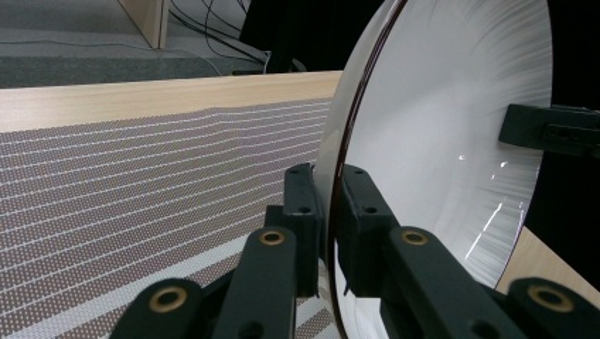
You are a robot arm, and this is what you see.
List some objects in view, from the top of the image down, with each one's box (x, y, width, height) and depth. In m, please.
black monitor: [239, 0, 143, 73]; 1.364 m
striped woven placemat: [0, 100, 335, 238]; 0.215 m

